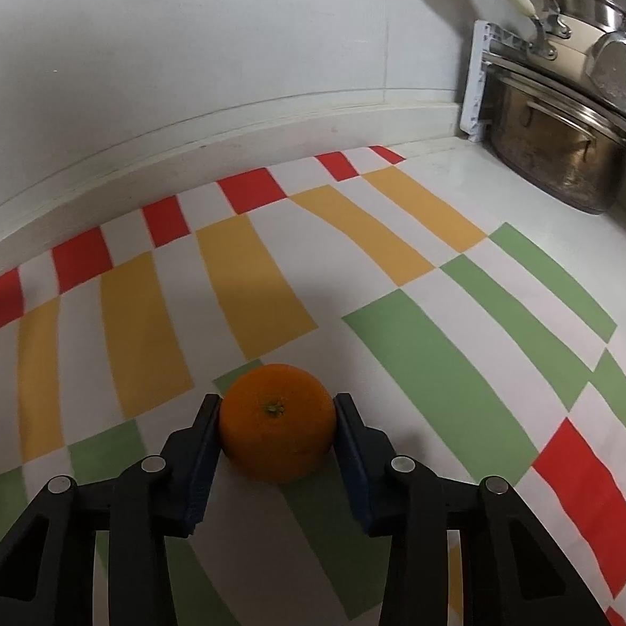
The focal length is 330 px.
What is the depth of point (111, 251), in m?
0.201
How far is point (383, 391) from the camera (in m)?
0.133
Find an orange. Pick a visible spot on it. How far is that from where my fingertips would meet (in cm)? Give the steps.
Where the fingertips would meet: at (280, 405), depth ≈ 12.9 cm
Orange: at (276, 413), depth ≈ 9.9 cm
Forward = object depth - fingertip depth = 9.9 - 12.9 = -3.0 cm
Right of the fingertips ≈ -0.1 cm
Down from the fingertips ≈ -0.6 cm
Distance = √(forward² + right² + down²) = √((-3.0)² + (-0.1)² + (-0.6)²) = 3.1 cm
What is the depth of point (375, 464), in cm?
7.8
